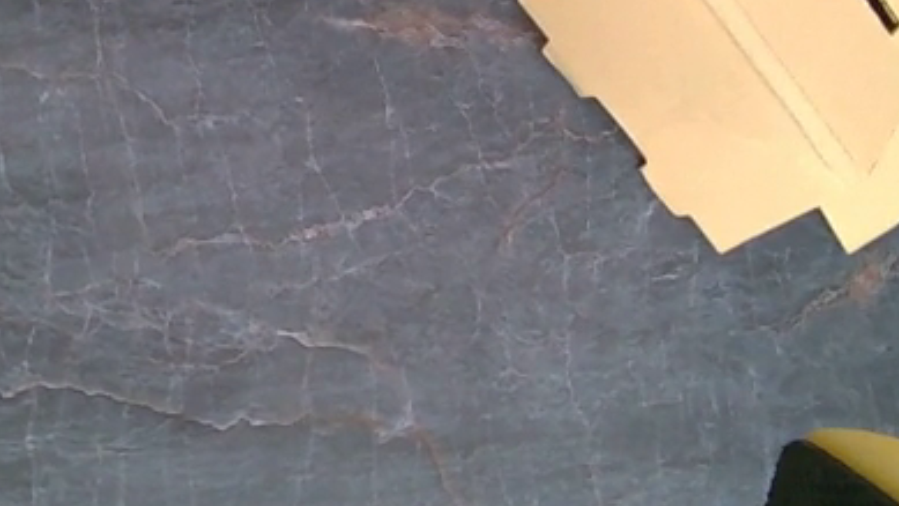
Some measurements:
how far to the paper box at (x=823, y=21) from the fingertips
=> 0.203 metres
